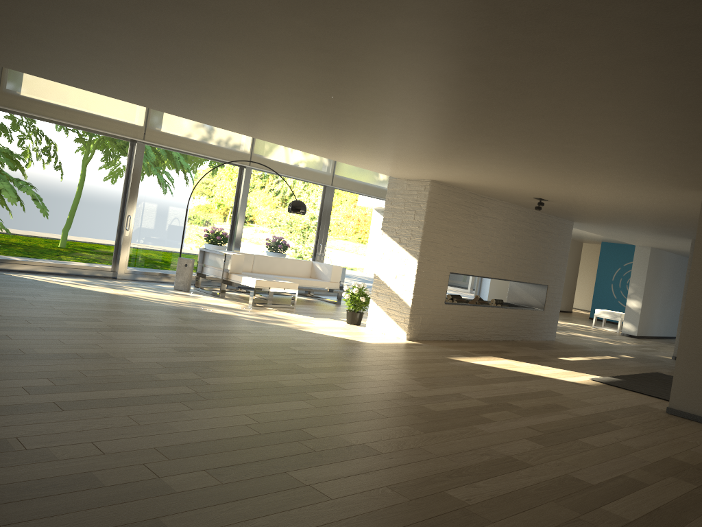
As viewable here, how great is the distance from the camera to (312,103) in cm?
418

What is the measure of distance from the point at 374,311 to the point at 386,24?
547cm

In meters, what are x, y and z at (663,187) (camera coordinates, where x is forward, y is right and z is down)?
(5.39, 2.77, -0.60)

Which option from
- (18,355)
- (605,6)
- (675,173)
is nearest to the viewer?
(605,6)

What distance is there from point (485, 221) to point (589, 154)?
12.2 feet

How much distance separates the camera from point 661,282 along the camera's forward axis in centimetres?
1346

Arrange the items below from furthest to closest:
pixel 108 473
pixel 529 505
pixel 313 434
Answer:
pixel 313 434 > pixel 529 505 > pixel 108 473

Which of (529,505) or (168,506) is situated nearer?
(168,506)

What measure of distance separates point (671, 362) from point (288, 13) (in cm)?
890

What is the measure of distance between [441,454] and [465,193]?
5.00 meters

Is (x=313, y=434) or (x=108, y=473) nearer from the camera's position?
(x=108, y=473)

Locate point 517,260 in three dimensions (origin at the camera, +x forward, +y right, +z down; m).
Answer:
(8.82, 2.41, 0.07)

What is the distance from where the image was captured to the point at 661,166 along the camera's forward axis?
14.8 feet

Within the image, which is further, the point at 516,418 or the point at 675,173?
the point at 675,173

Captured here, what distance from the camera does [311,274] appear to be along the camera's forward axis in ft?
34.6

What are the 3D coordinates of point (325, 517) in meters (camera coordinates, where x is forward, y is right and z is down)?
(2.29, -0.10, 0.99)

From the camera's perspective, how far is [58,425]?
2817 millimetres

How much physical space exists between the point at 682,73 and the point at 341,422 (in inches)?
97.2

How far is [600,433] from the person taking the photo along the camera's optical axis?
422 cm

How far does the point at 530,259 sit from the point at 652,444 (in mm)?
5151

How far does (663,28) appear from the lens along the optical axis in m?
2.15

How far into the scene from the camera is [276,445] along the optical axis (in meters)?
2.99

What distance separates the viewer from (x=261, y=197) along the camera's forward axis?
10.6 meters
